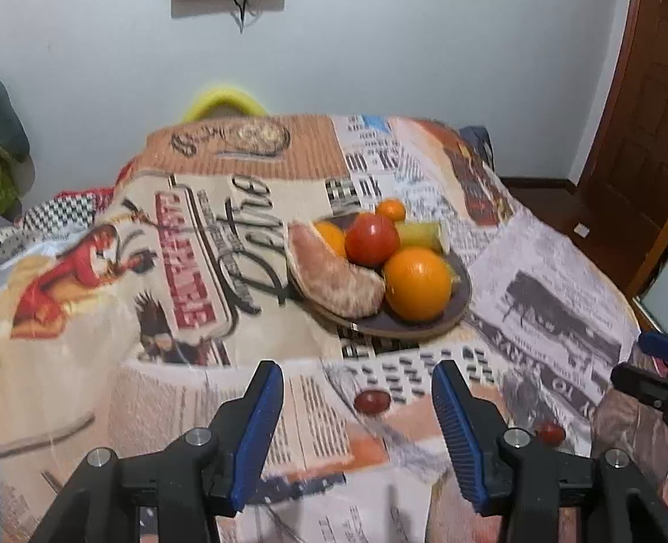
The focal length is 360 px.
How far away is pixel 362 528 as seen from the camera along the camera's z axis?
18.5cm

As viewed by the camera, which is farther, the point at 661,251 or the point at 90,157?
the point at 90,157

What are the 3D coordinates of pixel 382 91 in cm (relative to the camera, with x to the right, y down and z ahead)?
(19.3, -76.0, 135.4)

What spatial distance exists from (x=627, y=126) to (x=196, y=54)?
2212mm

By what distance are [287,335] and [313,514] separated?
15.5 cm

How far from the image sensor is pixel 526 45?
1.293 m

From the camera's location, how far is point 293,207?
0.486 meters

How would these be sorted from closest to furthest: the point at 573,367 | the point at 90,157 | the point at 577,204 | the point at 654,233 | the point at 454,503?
the point at 454,503 → the point at 573,367 → the point at 90,157 → the point at 654,233 → the point at 577,204

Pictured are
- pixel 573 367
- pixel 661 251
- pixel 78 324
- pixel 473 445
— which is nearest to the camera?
pixel 473 445

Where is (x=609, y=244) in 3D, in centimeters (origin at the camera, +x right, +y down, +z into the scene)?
(155.9, -16.6, 157.5)

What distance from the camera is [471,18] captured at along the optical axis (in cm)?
117.3

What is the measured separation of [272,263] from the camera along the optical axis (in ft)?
1.229

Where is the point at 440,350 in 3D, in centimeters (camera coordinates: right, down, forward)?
(9.6, 7.2, 30.7)

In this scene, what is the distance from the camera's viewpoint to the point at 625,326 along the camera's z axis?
358 millimetres

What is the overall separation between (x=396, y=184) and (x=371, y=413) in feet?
1.254

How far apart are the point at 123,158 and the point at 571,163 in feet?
8.310

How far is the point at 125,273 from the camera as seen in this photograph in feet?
1.082

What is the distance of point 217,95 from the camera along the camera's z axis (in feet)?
3.831

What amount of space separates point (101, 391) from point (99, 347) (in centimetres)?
4.3

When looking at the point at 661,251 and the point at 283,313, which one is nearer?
the point at 283,313

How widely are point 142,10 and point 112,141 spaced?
53.3 centimetres

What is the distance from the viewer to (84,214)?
688 mm
